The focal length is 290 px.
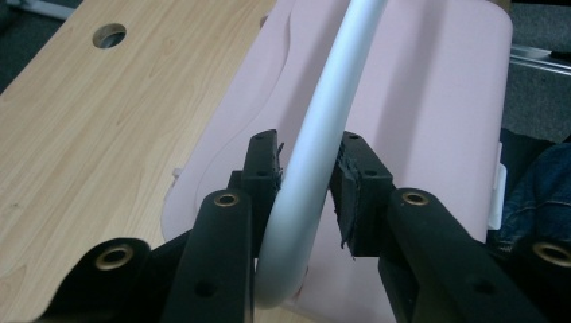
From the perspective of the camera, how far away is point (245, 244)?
0.063 m

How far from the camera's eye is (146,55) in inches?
15.54

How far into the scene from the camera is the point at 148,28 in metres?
0.415

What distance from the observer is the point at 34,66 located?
40.2 centimetres

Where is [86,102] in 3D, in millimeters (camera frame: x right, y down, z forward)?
(-253, -75, 369)

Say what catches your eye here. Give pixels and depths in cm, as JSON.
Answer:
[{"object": "white handle", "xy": [310, 167], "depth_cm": 9.1}]

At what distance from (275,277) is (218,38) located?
38.3 cm

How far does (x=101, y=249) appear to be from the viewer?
0.063 m

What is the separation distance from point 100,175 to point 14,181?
0.338 ft

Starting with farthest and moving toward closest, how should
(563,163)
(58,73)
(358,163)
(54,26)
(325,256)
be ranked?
(54,26)
(58,73)
(563,163)
(325,256)
(358,163)

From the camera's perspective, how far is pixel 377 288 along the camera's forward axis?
14.5 centimetres

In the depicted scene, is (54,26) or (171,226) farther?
(54,26)

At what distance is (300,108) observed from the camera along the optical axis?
0.199 meters

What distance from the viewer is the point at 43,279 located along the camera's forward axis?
0.935 ft

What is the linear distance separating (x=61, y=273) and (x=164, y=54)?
0.930 ft

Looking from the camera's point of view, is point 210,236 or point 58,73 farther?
point 58,73

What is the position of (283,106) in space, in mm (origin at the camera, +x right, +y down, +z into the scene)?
(-2, -38, 201)

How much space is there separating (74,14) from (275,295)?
0.543 meters
